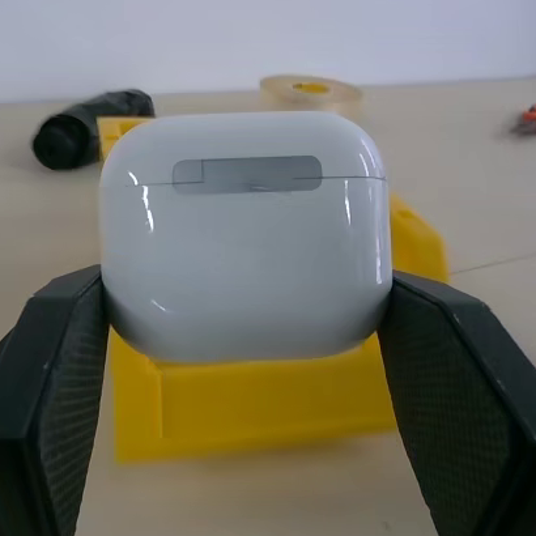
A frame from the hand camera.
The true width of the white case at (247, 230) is 50 mm.
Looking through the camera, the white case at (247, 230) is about 89 mm away.
